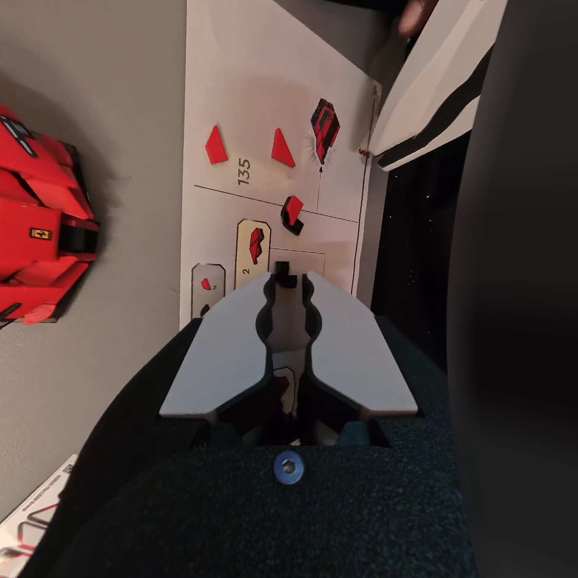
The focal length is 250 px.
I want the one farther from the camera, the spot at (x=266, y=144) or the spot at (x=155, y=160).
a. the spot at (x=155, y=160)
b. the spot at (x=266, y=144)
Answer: b.
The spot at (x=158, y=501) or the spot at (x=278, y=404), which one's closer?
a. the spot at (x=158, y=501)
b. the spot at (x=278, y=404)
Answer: a.
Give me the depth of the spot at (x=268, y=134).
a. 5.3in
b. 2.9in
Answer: a.
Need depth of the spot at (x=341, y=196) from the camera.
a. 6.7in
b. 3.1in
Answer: a.
